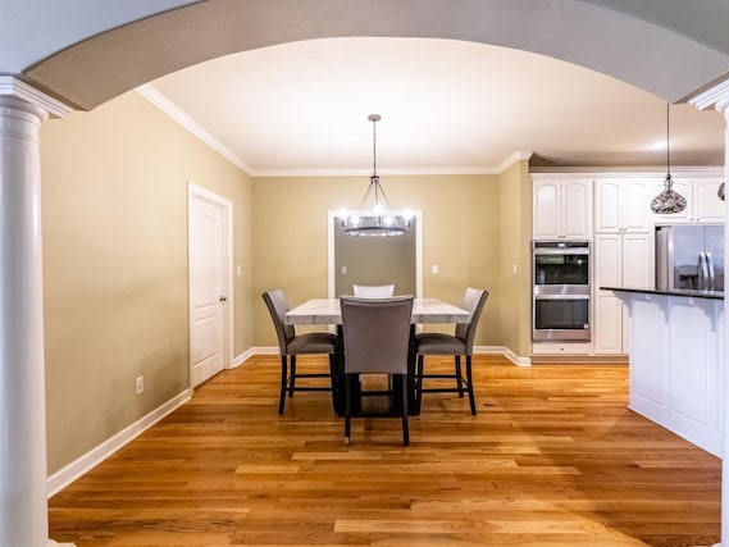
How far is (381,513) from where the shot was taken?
6.05 feet

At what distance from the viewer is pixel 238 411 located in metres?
3.16

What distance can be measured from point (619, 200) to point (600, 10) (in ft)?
12.8

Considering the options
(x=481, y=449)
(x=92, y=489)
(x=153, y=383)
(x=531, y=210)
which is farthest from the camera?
(x=531, y=210)

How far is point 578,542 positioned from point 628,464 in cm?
89

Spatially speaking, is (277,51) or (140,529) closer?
(140,529)

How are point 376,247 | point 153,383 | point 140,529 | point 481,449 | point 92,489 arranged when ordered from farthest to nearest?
point 376,247 → point 153,383 → point 481,449 → point 92,489 → point 140,529

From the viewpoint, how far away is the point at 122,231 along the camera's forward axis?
260 centimetres

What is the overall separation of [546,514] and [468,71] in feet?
8.38

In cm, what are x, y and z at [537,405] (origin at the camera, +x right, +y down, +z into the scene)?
(140, 107, 326)

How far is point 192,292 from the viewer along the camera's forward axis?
11.9 ft

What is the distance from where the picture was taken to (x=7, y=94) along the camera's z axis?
1.38m

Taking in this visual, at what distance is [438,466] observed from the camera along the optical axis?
2255 mm

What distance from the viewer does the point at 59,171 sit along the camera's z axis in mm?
2098

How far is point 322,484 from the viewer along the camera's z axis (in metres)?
2.09

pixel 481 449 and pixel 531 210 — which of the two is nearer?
pixel 481 449

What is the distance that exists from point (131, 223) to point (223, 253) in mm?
1679

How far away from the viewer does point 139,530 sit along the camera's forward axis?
1745 mm

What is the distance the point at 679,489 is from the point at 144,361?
326 cm

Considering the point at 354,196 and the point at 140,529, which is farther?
the point at 354,196

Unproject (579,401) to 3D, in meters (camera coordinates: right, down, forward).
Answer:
(1.80, 1.07, 3.36)

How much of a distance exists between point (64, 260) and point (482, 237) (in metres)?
4.39

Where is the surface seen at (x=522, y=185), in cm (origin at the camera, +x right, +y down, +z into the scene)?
(178, -100, 456)
